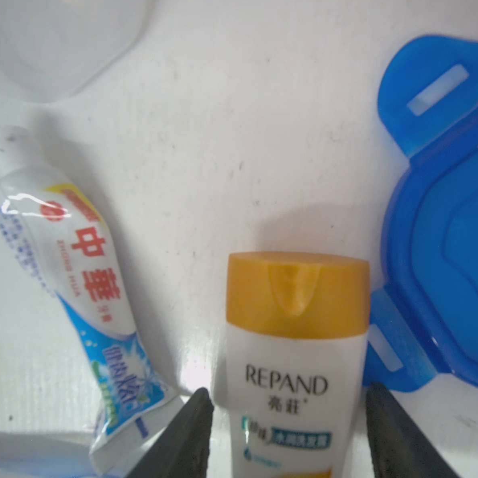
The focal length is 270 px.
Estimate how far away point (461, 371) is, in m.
0.084
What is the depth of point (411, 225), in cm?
8.1
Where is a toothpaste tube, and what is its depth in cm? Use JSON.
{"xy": [83, 264], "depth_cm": 8.7}
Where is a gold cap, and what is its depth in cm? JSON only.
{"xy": [297, 297], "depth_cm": 6.4}
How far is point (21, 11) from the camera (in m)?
0.089
